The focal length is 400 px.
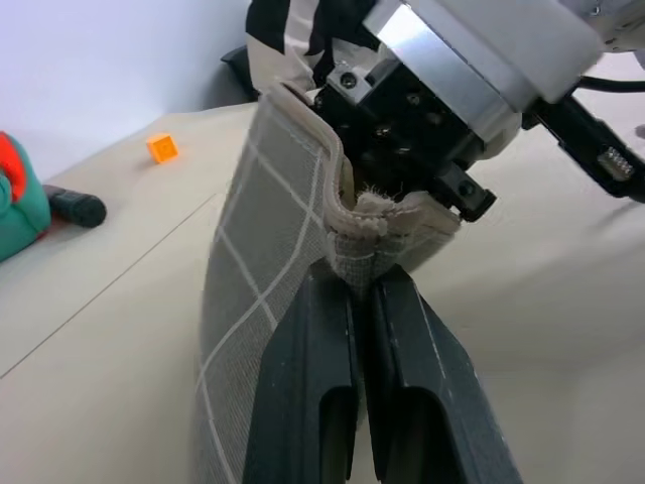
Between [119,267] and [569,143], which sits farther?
[119,267]

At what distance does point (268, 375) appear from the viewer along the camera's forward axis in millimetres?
63

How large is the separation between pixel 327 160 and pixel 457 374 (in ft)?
0.217

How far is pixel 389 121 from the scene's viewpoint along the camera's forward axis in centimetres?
12.1

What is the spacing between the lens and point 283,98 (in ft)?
0.426

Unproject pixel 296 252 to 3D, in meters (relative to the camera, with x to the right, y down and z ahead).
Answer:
(-0.007, 0.003, 0.122)

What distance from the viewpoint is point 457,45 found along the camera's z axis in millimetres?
97

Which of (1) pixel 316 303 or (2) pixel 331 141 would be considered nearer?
(1) pixel 316 303

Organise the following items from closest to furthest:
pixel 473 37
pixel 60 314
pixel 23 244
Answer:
pixel 473 37 < pixel 60 314 < pixel 23 244

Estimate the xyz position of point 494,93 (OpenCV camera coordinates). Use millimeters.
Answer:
(44, -38, 97)

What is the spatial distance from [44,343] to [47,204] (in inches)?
7.66

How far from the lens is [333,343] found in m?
0.063

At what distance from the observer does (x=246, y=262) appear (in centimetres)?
14.5

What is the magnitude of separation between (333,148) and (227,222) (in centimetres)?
8.0

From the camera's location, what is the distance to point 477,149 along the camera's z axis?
0.387ft

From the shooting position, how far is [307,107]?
13.0cm

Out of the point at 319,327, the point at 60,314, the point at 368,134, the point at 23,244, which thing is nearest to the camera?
the point at 319,327

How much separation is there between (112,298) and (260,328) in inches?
8.92

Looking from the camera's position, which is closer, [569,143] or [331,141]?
[331,141]

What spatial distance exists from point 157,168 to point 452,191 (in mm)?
494

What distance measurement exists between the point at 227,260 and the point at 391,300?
103 millimetres

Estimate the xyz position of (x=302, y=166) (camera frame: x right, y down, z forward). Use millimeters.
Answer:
(-5, -23, 120)

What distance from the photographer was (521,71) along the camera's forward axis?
0.306ft
